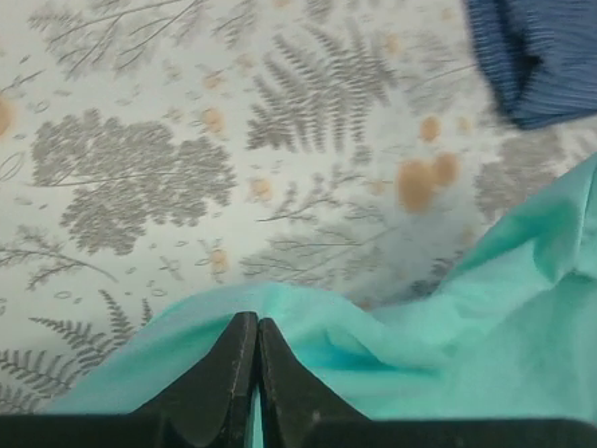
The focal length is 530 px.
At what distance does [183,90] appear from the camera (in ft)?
1.16

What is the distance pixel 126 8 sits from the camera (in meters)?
0.34

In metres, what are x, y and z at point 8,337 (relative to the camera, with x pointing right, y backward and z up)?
(-0.165, -0.283, -0.064)

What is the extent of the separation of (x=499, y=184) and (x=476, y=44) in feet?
0.43

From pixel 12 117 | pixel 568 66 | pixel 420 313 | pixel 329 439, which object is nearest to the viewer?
pixel 329 439

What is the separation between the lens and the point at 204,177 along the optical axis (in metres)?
0.36

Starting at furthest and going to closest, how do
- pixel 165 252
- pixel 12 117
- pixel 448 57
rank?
pixel 448 57 → pixel 165 252 → pixel 12 117

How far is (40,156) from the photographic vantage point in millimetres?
300

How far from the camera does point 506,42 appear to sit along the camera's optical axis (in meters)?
0.52

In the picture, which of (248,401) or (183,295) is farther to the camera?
(183,295)

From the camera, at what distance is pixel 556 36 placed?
0.53 metres

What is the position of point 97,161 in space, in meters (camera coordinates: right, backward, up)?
(-0.123, -0.318, 0.038)

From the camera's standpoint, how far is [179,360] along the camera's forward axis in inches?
6.04

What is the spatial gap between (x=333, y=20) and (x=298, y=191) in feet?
0.46

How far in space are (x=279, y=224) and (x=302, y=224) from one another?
2.0 cm

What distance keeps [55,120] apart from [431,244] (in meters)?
0.32

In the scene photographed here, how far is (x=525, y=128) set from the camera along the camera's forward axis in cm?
54.6

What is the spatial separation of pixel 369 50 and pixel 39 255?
0.989 feet

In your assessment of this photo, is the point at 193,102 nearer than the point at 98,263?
No

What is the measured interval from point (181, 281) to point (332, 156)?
0.16 meters

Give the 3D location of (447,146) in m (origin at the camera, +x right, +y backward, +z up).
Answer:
(0.133, -0.490, 0.069)

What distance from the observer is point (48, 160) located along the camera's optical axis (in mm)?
302

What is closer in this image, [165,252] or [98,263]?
[98,263]
